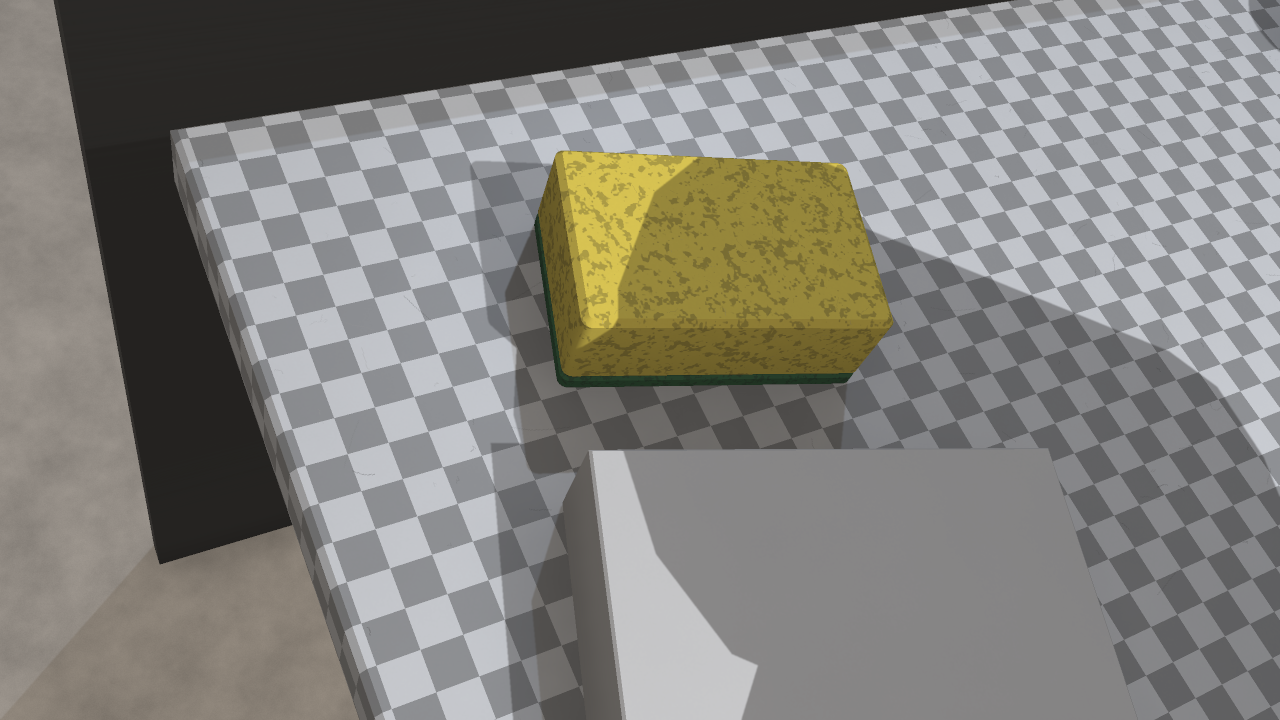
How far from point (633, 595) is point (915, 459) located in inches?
3.87

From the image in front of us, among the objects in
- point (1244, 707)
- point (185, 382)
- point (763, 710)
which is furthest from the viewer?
point (185, 382)

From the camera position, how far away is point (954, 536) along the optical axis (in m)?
0.344

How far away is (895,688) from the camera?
1.036 ft

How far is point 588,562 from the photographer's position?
327 millimetres

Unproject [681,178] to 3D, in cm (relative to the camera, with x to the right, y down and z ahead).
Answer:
(1.3, -5.7, 38.5)

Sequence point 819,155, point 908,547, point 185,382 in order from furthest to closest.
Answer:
point 185,382
point 819,155
point 908,547

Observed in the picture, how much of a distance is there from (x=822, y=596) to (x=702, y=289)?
3.85 inches

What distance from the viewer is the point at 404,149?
41.1cm

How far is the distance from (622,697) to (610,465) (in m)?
0.062

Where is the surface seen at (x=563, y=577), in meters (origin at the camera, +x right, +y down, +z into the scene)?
(-0.022, 0.062, 0.347)

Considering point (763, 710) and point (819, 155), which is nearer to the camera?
point (763, 710)

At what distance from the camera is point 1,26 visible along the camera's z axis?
1370 mm

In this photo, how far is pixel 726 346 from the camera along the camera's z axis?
1.219ft

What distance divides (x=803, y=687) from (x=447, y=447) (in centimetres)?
12.4

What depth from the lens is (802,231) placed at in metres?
0.387

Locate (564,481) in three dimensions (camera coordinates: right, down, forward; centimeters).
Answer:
(-2.2, 3.6, 36.2)

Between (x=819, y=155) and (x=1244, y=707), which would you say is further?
(x=819, y=155)

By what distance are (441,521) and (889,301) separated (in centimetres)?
18.1

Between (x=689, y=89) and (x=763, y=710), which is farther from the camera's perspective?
(x=689, y=89)

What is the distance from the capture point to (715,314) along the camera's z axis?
361 mm

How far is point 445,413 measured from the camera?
36.4 centimetres

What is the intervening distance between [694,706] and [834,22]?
62.4 centimetres
